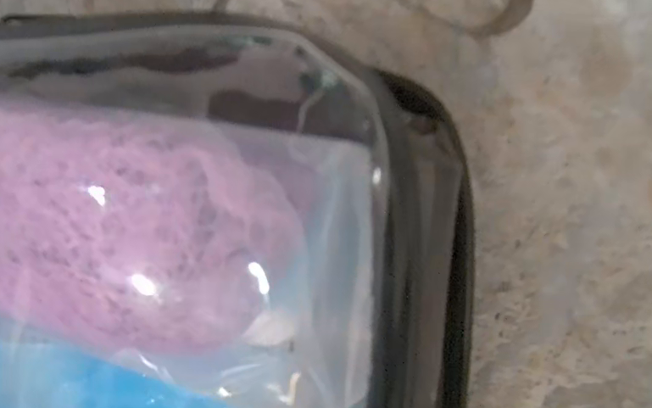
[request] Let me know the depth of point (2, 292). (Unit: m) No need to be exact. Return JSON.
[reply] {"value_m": 0.11}
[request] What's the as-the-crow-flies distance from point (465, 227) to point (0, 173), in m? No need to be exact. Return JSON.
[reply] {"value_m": 0.08}
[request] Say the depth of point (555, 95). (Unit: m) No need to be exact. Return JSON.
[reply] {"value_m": 0.10}
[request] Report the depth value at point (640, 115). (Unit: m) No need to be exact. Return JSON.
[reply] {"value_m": 0.10}
